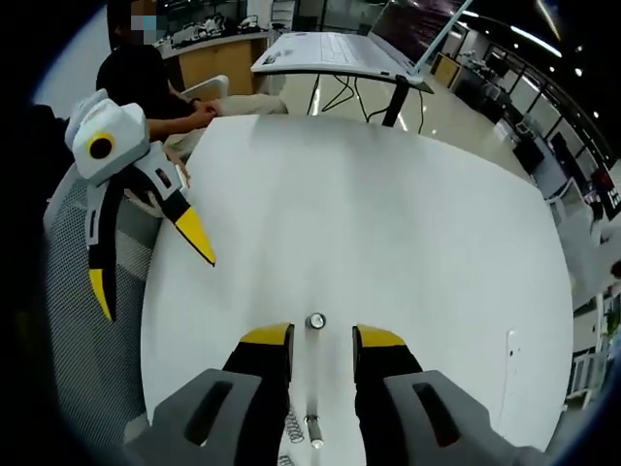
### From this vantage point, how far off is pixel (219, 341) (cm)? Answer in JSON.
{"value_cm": 18.8}

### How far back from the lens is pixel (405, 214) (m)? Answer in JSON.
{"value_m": 0.288}

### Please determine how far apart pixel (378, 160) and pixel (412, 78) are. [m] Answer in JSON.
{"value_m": 0.162}

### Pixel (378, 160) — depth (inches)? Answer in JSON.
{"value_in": 13.1}

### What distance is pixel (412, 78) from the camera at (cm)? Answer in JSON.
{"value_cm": 21.8}

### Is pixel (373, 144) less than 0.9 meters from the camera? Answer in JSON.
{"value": true}

